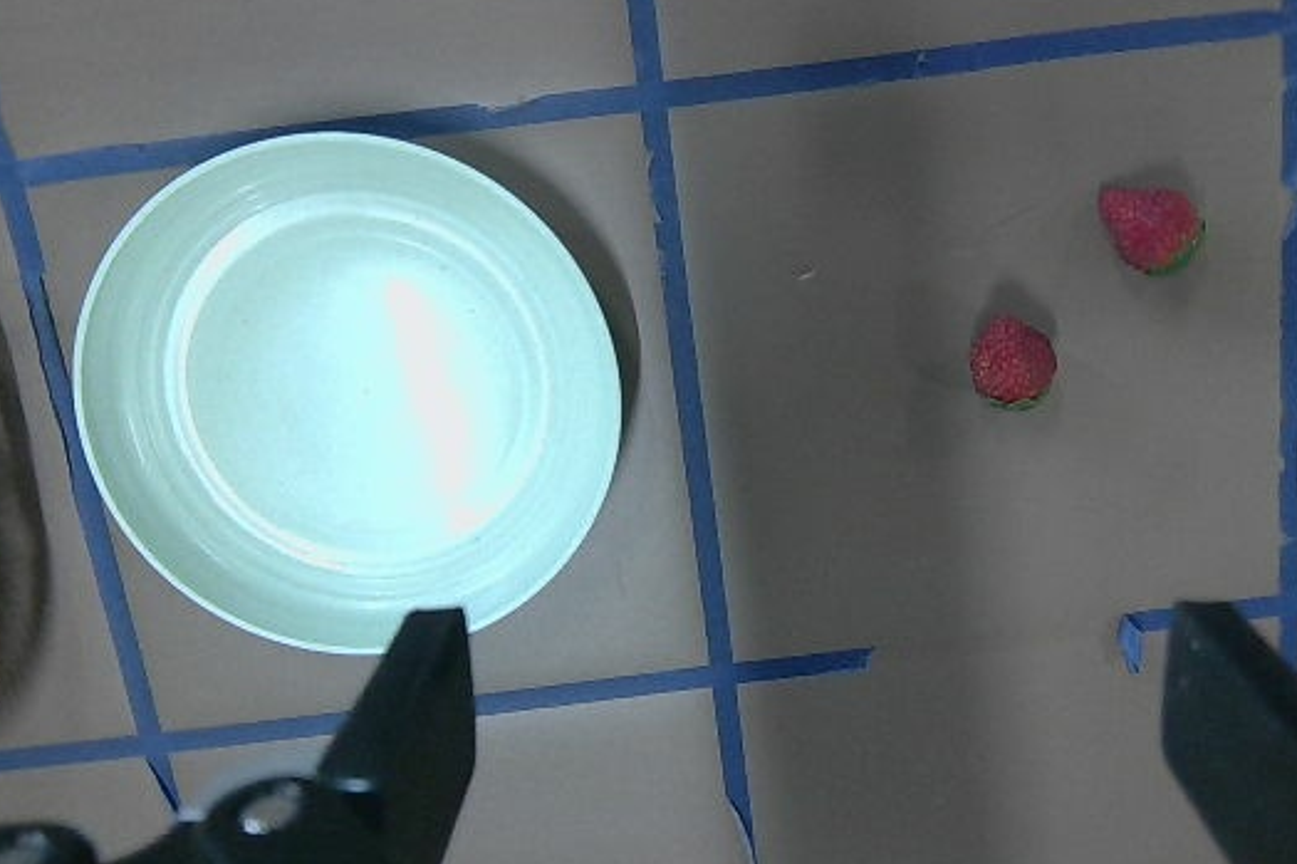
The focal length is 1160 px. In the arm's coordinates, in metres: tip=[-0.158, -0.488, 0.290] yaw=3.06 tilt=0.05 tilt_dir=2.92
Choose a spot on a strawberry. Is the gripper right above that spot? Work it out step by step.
Strawberry: pixel (1013, 357)
Where the gripper would land: (740, 295)
Gap right in the image ≈ 0.099 m
Gap up in the image ≈ -0.021 m
Image right, in the arm's axes = (cos(yaw), sin(yaw)) = (cos(3.06), sin(3.06)) = (-0.997, 0.082)
Image up, in the arm's axes = (-sin(yaw), cos(yaw)) = (-0.082, -0.997)
Move = gap right × image right + gap up × image up = 0.099 × (-0.997, 0.082) + (-0.021) × (-0.082, -0.997) = (-0.097, 0.029) m
Target = tip + move = (-0.158, -0.488) + (-0.097, 0.029) = (-0.255, -0.459) m
Length of the move = √((-0.097)² + 0.029²) = 0.101 m
Lined up (within 0.02 m)? 0.101 ≥ 0.02, so no
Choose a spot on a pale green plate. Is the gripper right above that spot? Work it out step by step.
Pale green plate: pixel (347, 370)
Where the gripper would land: (740, 295)
Gap right in the image ≈ -0.150 m
Gap up in the image ≈ -0.024 m
Image right, in the arm's axes = (cos(yaw), sin(yaw)) = (cos(3.06), sin(3.06)) = (-0.997, 0.082)
Image up, in the arm's axes = (-sin(yaw), cos(yaw)) = (-0.082, -0.997)
Move = gap right × image right + gap up × image up = -0.150 × (-0.997, 0.082) + (-0.024) × (-0.082, -0.997) = (0.152, 0.012) m
Target = tip + move = (-0.158, -0.488) + (0.152, 0.012) = (-0.006, -0.476) m
Length of the move = √(0.152² + 0.012²) = 0.152 m
Lined up (within 0.02 m)? 0.152 ≥ 0.02, so no
